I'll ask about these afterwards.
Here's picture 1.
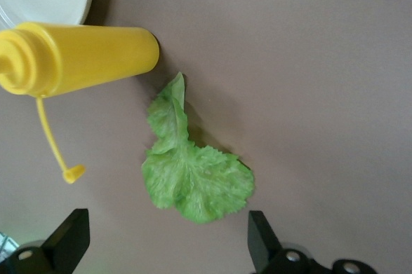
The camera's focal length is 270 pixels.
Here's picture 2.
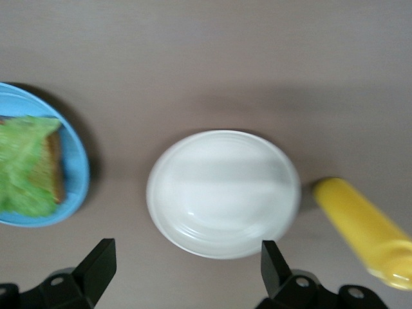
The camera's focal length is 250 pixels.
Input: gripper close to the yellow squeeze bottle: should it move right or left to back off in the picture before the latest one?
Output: Right
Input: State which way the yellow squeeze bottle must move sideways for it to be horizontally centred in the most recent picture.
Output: Left
